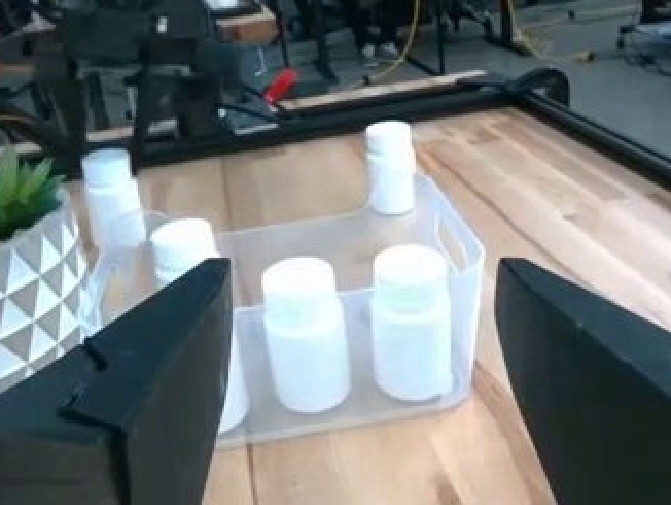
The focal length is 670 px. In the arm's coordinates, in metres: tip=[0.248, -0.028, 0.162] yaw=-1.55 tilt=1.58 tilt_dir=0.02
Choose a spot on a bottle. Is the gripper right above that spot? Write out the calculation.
Bottle: pixel (303, 306)
Where the gripper would land: below the picture
Error right in the picture ≈ -0.032 m
Error up in the picture ≈ 0.173 m
Picture right, in the arm's axes = (cos(yaw), sin(yaw)) = (cos(-1.55), sin(-1.55)) = (0.021, -1.000)
Picture up, in the arm's axes = (-sin(yaw), cos(yaw)) = (1.000, 0.021)
Move = error right × picture right + error up × picture up = -0.032 × (0.021, -1.000) + 0.173 × (1.000, 0.021) = (0.172, 0.036) m
New position = tip + move = (0.248, -0.028) + (0.172, 0.036) = (0.420, 0.008) m
Length of the move = √(0.172² + 0.036²) = 0.176 m
Lined up (within 0.02 m)? 0.176 ≥ 0.02, so no
